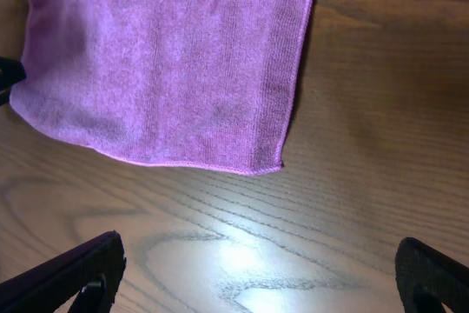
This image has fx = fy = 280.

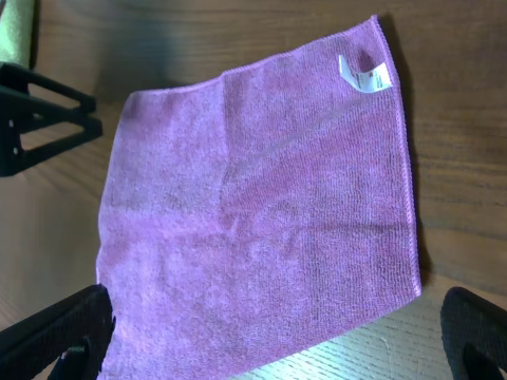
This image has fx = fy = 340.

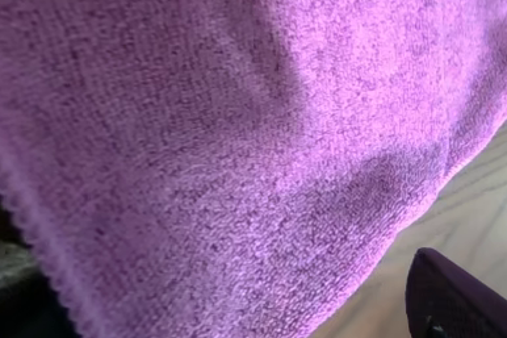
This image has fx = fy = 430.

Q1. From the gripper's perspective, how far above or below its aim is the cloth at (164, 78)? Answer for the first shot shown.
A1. 0.029 m up

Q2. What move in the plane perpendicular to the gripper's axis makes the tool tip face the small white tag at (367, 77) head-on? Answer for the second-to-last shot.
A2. 0.061 m right, 0.044 m up

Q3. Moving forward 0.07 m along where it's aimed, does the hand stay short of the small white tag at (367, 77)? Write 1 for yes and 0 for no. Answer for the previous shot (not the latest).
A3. 1

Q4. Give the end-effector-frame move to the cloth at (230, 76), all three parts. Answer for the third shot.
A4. 0.007 m left, 0.034 m up, 0.029 m forward

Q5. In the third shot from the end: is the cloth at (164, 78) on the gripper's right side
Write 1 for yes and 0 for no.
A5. 0

